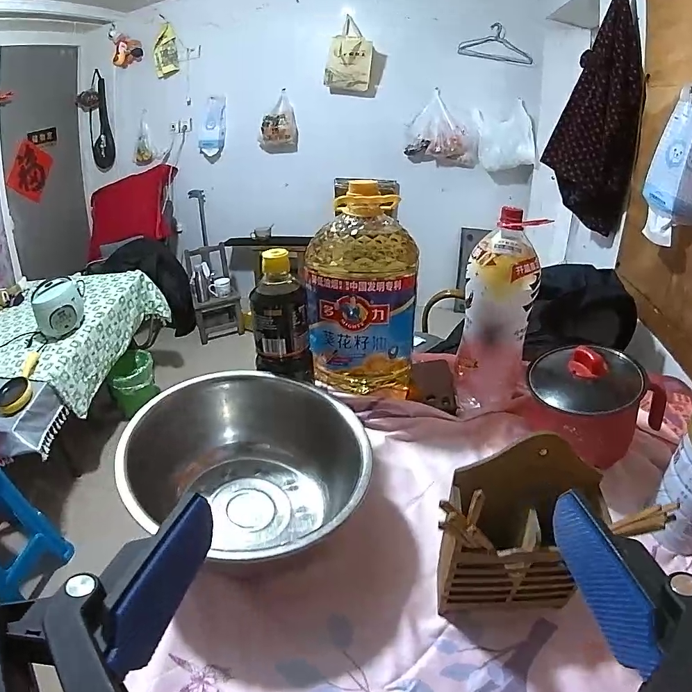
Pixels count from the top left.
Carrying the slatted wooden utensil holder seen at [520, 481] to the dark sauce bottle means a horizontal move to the left in the frame.
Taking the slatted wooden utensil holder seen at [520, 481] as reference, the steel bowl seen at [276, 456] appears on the left side in the photo.
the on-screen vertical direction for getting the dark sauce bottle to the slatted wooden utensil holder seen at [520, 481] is down
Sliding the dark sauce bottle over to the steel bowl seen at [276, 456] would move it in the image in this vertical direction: down.
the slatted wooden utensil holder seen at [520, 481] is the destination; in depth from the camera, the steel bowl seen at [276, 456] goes closer
